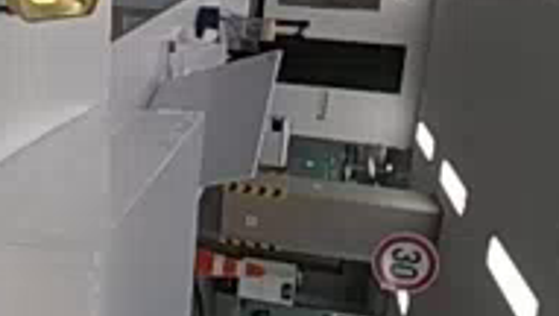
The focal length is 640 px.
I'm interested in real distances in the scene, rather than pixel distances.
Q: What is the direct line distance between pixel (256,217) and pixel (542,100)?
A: about 4.06m
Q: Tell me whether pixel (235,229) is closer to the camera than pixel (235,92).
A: nope
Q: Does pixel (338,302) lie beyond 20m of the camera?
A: nope
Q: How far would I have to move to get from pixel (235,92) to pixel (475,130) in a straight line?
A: about 6.57m
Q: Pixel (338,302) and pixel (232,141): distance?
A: about 10.98m
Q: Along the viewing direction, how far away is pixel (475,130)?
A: about 7.26m
